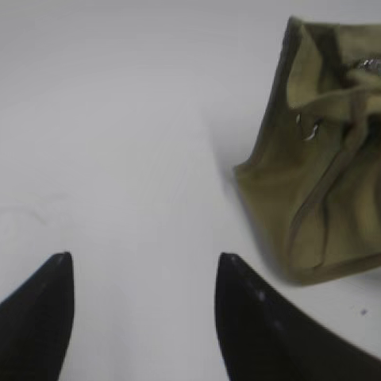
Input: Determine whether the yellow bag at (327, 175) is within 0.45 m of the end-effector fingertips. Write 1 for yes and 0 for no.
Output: 1
